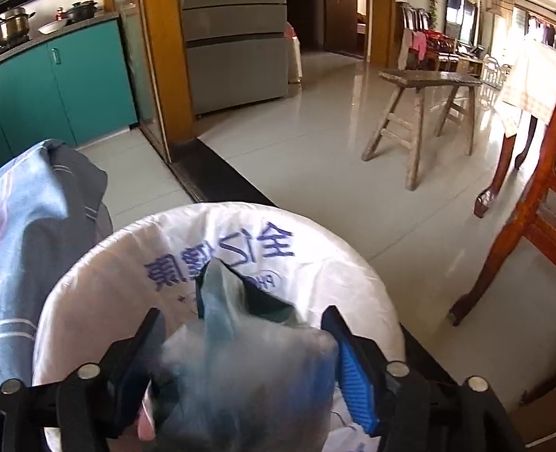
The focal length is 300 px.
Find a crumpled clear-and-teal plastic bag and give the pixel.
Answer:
[245,387]

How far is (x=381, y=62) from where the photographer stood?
344.2 cm

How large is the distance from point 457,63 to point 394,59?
1.088 metres

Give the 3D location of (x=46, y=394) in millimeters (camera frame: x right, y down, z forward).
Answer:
(-65, 49, 54)

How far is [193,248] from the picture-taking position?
298mm

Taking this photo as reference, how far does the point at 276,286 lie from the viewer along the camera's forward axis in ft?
1.037

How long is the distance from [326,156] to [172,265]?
3.905ft

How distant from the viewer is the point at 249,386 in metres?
0.074

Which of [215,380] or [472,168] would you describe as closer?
[215,380]

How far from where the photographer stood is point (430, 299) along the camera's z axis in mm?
764

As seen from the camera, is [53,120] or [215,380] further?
[53,120]

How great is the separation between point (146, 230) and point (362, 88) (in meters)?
2.634

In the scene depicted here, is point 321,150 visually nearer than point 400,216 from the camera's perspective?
No

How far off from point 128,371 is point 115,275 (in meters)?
0.217

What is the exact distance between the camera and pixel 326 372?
85 mm

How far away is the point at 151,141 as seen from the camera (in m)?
1.484

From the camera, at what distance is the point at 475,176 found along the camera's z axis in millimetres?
1313

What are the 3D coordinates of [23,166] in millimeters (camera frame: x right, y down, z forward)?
(-370, -94, 307)
